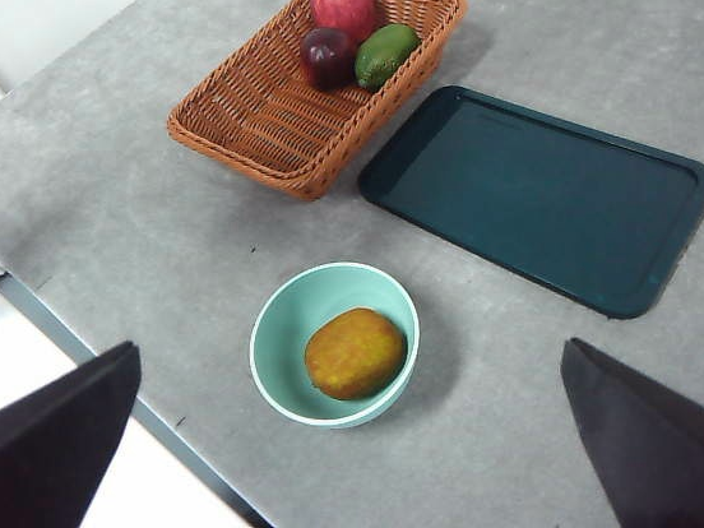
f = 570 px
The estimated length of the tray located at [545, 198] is 26.9 cm.
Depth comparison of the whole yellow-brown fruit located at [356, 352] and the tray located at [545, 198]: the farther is the tray.
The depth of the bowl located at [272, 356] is 41.3 cm.
